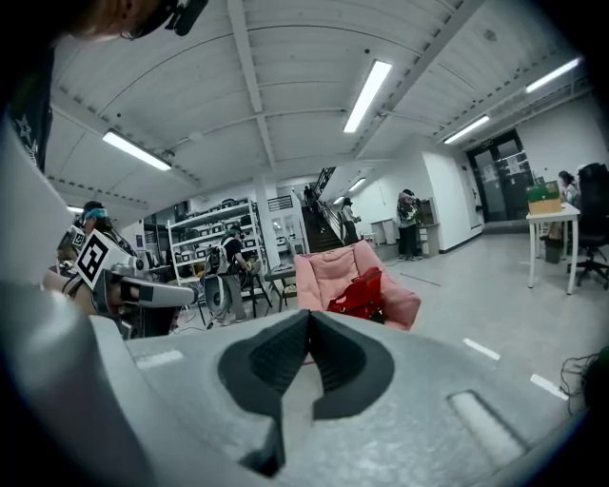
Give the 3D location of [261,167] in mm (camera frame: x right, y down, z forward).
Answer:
(-1151, -1736, 3143)

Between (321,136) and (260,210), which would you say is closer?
(321,136)

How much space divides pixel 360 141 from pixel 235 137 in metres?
2.674

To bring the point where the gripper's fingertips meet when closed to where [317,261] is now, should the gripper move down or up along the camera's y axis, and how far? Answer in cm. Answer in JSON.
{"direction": "down", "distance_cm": 11.8}

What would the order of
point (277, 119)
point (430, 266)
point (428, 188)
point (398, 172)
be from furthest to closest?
point (398, 172)
point (428, 188)
point (430, 266)
point (277, 119)

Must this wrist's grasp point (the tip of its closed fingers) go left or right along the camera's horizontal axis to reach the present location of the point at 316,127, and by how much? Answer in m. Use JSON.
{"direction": "right", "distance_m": 0.140}

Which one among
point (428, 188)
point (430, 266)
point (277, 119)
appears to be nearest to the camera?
point (277, 119)

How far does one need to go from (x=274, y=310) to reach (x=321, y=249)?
3395mm

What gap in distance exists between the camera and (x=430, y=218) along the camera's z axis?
276.4cm

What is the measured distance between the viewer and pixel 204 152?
210.8 cm

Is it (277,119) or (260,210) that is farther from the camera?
(260,210)

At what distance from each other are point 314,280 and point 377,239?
160.37 inches

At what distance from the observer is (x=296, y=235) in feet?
17.661

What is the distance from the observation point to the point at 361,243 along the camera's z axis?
1220mm

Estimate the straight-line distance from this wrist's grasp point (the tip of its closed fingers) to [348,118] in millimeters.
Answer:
2461

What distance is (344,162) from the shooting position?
11.163 feet

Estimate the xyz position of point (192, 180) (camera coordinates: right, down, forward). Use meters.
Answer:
(-2.746, -1.417, 2.703)

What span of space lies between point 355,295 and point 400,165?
421.4 cm

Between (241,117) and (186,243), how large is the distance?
8.790 ft

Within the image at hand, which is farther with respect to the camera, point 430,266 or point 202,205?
point 202,205

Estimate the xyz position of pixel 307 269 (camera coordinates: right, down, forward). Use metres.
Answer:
(-0.011, 0.231, 1.115)

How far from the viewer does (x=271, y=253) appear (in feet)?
10.657

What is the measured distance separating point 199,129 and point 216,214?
1.567 m

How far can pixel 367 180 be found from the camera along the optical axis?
16.048 ft

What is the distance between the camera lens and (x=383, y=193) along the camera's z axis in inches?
171.15

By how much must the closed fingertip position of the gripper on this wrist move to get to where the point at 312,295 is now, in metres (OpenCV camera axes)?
(0.030, 0.327, 0.849)

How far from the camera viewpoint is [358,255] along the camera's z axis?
1.162 m
